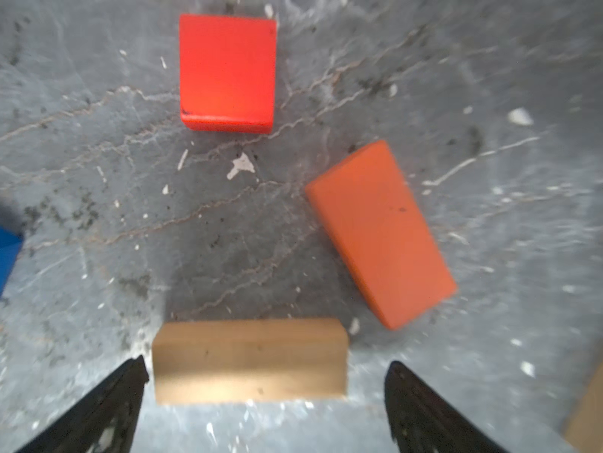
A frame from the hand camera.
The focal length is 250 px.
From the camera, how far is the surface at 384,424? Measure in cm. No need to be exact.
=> roughly 13 cm
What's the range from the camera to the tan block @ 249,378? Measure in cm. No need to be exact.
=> roughly 10 cm
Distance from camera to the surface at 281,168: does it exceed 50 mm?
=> yes
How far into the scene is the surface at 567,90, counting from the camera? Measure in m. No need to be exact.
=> roughly 0.12 m
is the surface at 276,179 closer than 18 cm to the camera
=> yes
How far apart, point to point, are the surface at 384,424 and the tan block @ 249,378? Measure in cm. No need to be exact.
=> roughly 7 cm
